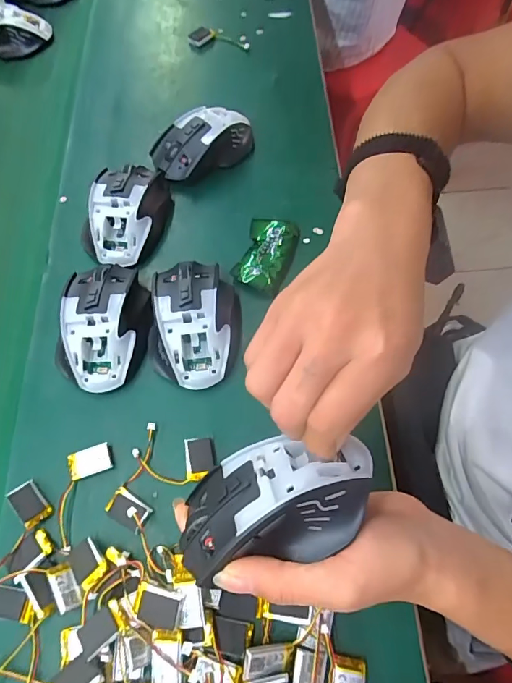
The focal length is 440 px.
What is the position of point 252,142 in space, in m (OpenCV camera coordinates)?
(-0.004, -0.218, 0.479)

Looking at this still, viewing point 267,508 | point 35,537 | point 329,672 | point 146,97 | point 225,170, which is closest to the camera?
point 267,508

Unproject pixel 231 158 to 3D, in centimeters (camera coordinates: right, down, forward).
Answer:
(-2.6, -19.7, 47.2)

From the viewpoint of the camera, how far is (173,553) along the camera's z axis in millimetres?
312

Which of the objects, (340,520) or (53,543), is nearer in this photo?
(340,520)

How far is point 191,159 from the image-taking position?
0.449m

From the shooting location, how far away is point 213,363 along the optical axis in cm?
36.2

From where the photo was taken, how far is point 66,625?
0.299m

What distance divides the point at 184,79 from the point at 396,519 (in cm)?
54.1

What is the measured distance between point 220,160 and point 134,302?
0.620 ft

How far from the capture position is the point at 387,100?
0.335 metres

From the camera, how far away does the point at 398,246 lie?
0.229 metres

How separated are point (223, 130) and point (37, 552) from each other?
1.342 ft

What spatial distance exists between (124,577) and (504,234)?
141.3 cm

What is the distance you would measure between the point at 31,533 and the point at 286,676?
7.89 inches

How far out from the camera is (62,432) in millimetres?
355

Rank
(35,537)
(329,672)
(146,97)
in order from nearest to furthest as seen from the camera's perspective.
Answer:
1. (329,672)
2. (35,537)
3. (146,97)

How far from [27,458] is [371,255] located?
11.80 inches

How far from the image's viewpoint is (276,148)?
493 millimetres

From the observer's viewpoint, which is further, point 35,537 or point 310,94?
point 310,94

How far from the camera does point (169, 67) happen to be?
552mm

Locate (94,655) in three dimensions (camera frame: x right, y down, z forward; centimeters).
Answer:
(-10.2, 19.8, 27.5)
